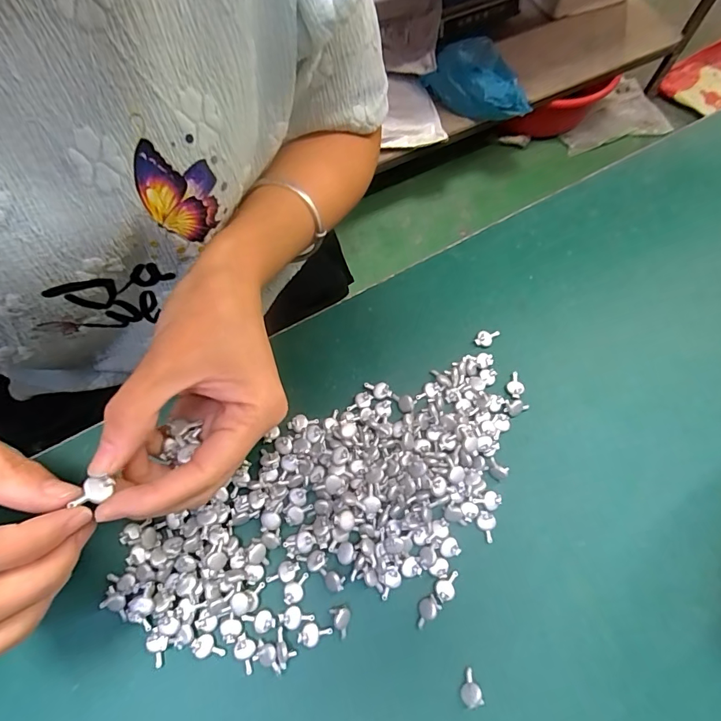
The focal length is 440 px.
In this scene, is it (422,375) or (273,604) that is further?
(422,375)

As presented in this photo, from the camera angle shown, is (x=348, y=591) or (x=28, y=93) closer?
(x=28, y=93)

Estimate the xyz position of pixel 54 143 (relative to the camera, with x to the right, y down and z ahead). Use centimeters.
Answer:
(-12.8, -9.1, 18.2)

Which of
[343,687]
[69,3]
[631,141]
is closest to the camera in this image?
[69,3]

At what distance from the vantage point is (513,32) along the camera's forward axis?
1.33 meters

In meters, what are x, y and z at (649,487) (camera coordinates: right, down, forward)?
(0.178, 0.078, 0.269)

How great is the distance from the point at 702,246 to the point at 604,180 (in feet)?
0.31

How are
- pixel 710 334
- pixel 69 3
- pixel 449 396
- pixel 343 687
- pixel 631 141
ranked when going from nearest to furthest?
1. pixel 69 3
2. pixel 343 687
3. pixel 449 396
4. pixel 710 334
5. pixel 631 141

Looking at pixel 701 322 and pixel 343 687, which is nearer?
pixel 343 687

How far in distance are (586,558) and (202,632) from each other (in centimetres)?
21.4

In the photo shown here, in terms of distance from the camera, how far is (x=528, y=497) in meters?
0.26

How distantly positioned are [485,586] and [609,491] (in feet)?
0.32

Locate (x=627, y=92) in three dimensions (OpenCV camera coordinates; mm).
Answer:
(899, -903, 1473)

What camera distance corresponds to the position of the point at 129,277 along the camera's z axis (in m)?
0.24

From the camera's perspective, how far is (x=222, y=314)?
0.637ft

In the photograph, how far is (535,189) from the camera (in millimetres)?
1300

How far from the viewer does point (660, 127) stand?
143.1 cm

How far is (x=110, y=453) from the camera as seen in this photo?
0.563 ft

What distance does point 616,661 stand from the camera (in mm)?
232

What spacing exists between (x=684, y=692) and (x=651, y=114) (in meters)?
1.75

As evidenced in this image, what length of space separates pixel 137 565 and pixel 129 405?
0.12m

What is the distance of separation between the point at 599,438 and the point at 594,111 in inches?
63.08

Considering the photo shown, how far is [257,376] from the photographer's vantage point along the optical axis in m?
0.19
